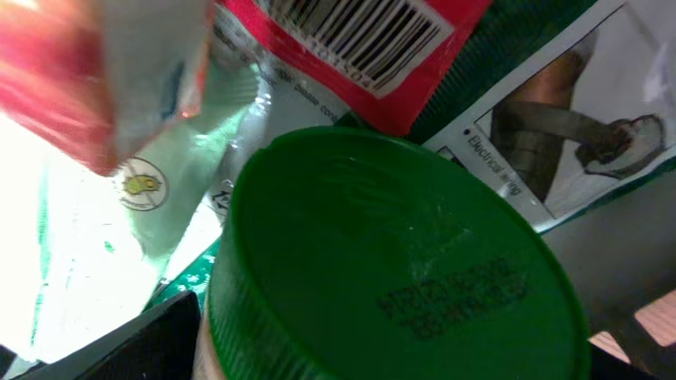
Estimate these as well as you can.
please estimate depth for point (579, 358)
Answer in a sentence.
The depth is 0.060 metres.
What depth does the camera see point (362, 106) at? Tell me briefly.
Depth: 0.075 metres.
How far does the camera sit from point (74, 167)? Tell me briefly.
Estimated at 0.074 metres.
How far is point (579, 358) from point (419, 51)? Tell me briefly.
Estimated: 0.062 metres.
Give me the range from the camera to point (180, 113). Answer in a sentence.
It's roughly 0.062 metres from the lens.
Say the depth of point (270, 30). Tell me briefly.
Close to 0.063 metres.
